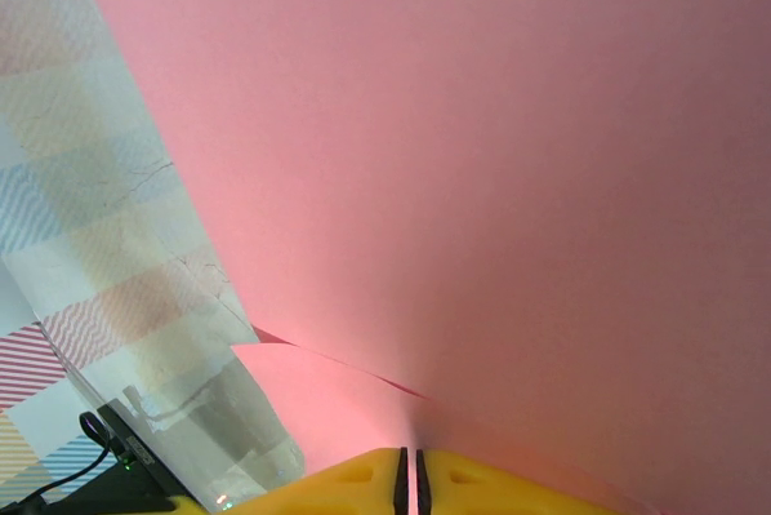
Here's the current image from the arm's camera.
**How far should the hand move laterally to line up with the paper at <516, 203>? A rough figure will do.**
Right by 1 cm

